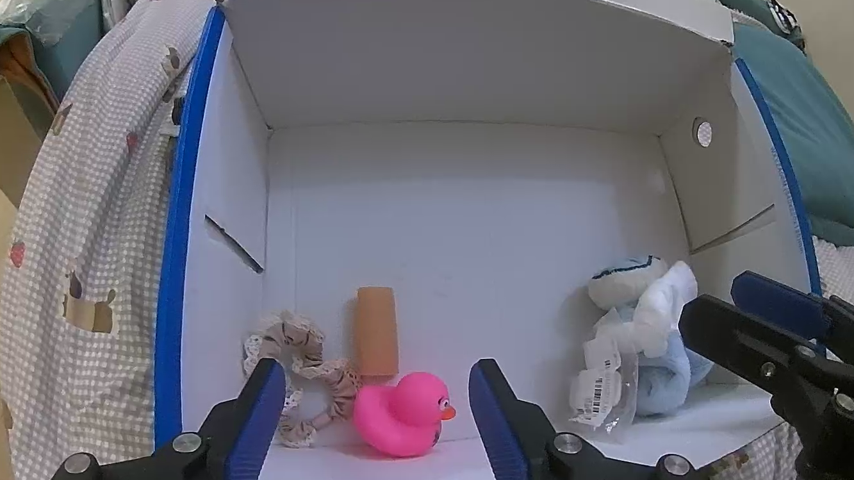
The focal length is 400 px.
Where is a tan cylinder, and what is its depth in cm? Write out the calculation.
Pixel: (375, 336)
Endpoints: (354, 333), (396, 330)
Apparent size = sqrt((396 - 354)**2 + (333 - 330)**2) = 42 px
Physical size ~ 2.4 cm
Distance = focal length * physical size / apparent size = 400 * 2.4 / 42 = 22.9 cm
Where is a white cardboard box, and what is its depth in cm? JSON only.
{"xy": [468, 139], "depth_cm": 26.6}
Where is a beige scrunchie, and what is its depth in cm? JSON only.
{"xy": [283, 330], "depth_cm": 20.6}
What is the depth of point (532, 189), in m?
0.255
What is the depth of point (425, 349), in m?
0.226
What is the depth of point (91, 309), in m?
0.243
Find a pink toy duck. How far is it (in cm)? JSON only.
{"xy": [397, 420], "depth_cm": 18.2}
